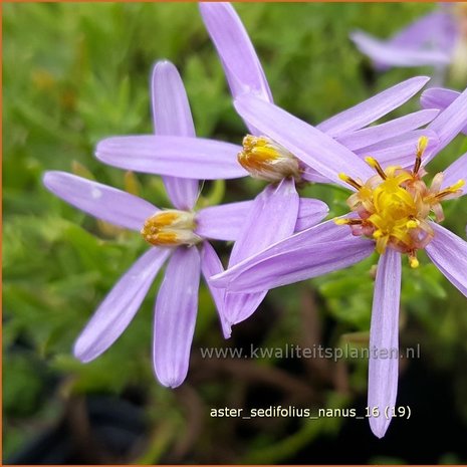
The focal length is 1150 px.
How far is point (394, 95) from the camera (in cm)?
8.6
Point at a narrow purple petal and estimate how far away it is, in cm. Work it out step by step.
Pixel: (384, 342)
Edge pixels: (378, 437), (388, 248)
Span in the image = sqrt((388 - 378)**2 + (437 - 248)**2) = 189 px
Actual span ~ 1.4 cm
Distance = focal length * actual span / span in the image = 1150 * 1.4 / 189 = 8.5 cm
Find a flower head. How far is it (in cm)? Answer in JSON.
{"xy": [393, 234], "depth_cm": 8.6}
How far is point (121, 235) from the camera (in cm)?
11.0
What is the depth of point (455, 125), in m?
0.08
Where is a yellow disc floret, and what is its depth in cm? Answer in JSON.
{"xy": [398, 207], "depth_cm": 8.5}
